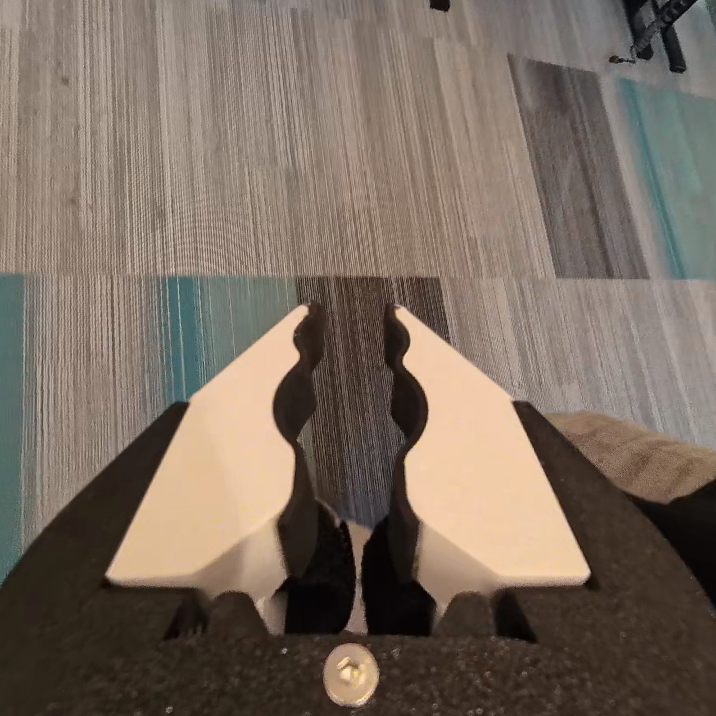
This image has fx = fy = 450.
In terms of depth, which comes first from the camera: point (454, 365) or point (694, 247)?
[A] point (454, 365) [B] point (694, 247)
[A] point (454, 365)
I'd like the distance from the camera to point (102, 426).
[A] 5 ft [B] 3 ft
[B] 3 ft
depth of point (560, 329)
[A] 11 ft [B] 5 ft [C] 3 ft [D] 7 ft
[B] 5 ft
